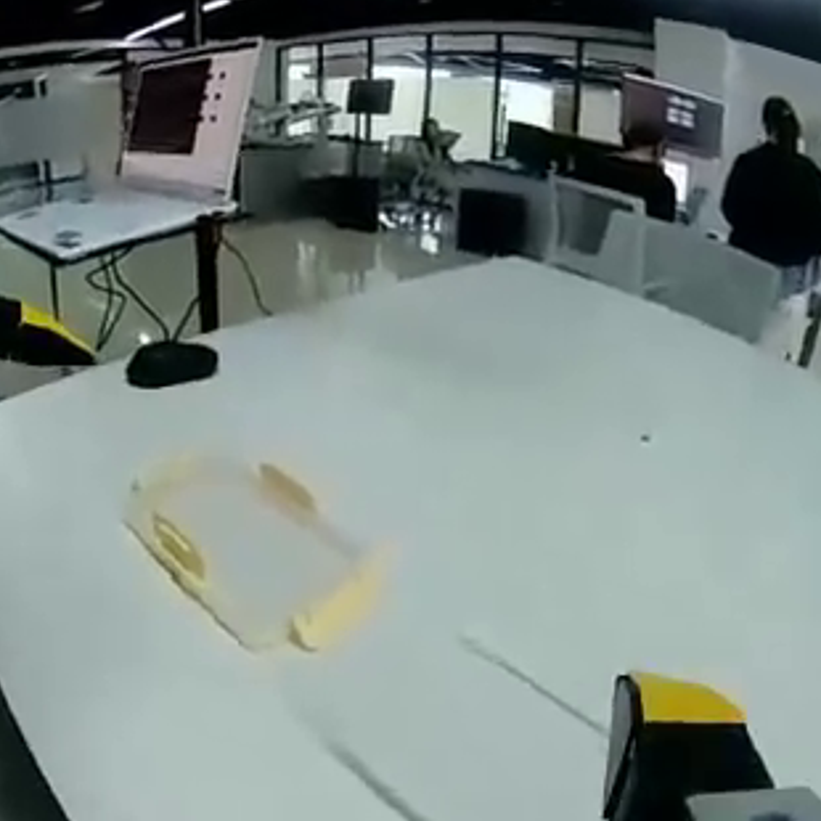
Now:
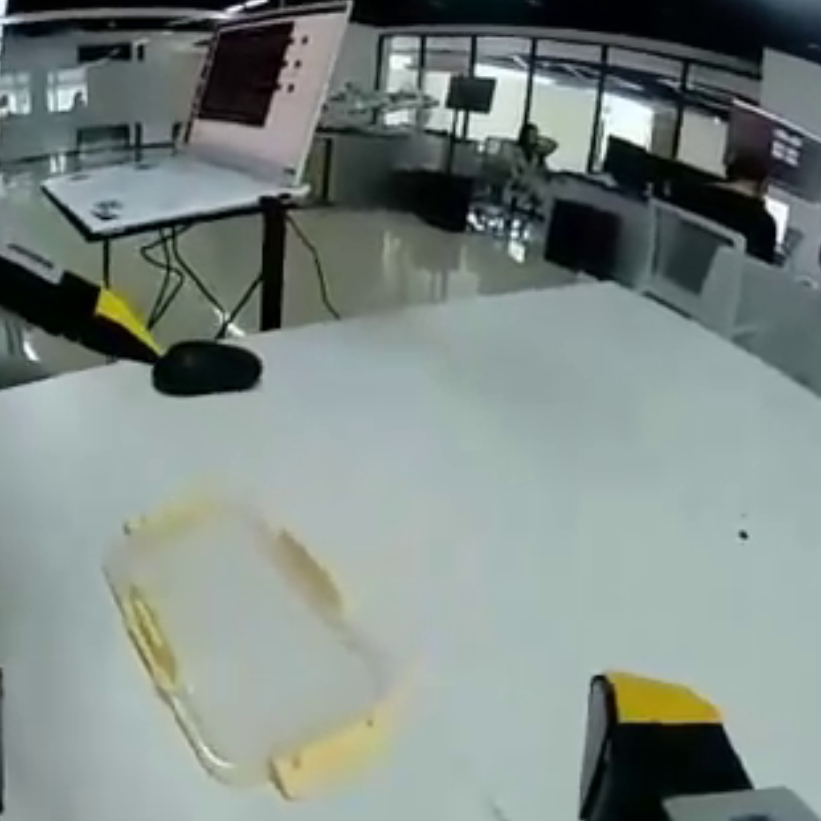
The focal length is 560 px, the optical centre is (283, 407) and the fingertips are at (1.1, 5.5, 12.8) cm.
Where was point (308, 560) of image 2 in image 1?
[285, 479]
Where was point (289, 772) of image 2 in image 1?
[305, 628]
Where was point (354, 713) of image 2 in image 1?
[343, 583]
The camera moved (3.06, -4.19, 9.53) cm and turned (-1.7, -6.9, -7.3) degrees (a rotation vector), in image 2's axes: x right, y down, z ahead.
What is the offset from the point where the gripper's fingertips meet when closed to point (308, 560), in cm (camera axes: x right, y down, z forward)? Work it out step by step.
Match in image 1: (285, 479)
Lens distortion: small
Without the rotation = (285, 479) rotated by (1.7, 6.9, 7.3) degrees = (344, 467)
Parallax in y = 467 - 560 = -93 px
Pixels from centre = 467 - 407 = 60 px
Depth = (focal length × move down - pixels from centre × move ahead) / parallax = (560 × (-4.19) - 60 × 9.53) / (-93) = (-2346.4 - 571.8) / (-93) = -2918.2 / (-93) = 31.4 cm
Right of the camera ≈ 1.4 cm
Down from the camera ≈ 8.8 cm
Offset = (right, down, depth) - fingertips = (1.4, 8.8, 31.4) - (1.1, 5.5, 12.8) = (0.3, 3.3, 18.6) cm
If I closed now, would that point be between the fingertips? no
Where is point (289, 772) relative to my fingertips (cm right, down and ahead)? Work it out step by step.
Match in image 1: (305, 628)
Lens distortion: too large to triangulate
Estimated depth ≈ 21.3 cm
Right of the camera ≈ 0.3 cm
Down from the camera ≈ 16.4 cm
Offset = (right, down, depth) - fingertips = (0.3, 16.4, 21.3) - (1.1, 5.5, 12.8) = (-0.8, 10.9, 8.5) cm
If I closed now, would that point be between the fingertips? no
